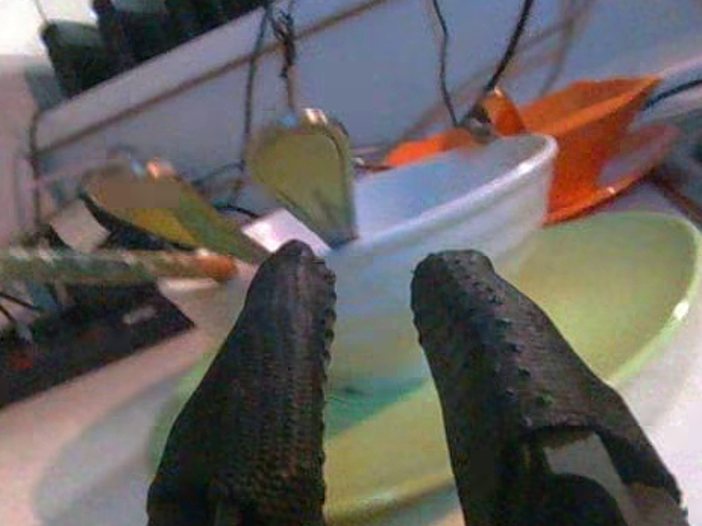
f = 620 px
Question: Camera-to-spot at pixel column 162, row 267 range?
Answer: About 0.160 meters.

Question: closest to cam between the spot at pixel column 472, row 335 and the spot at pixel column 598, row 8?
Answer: The spot at pixel column 472, row 335.

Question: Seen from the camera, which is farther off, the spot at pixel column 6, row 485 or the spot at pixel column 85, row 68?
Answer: The spot at pixel column 85, row 68.

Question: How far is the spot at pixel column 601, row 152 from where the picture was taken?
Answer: About 0.355 meters.

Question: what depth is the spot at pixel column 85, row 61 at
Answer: About 0.748 meters.

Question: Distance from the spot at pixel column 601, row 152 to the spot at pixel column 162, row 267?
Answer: About 0.283 meters.

